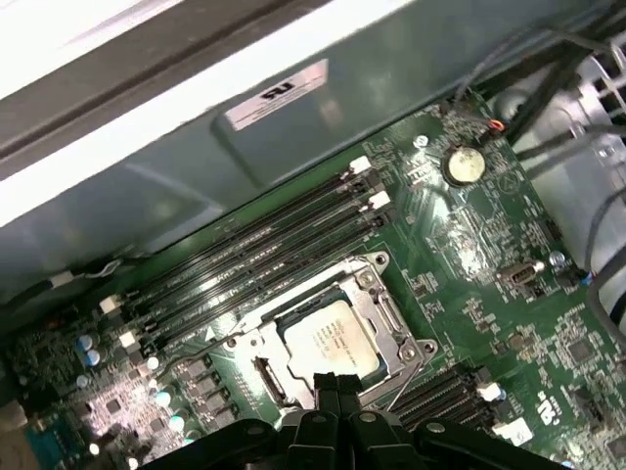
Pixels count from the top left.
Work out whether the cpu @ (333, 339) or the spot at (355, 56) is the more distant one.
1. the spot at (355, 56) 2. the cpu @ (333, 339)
2

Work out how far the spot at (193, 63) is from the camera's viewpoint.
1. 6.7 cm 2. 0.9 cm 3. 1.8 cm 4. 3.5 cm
1

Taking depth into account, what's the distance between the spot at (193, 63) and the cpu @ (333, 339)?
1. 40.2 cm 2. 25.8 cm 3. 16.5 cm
3

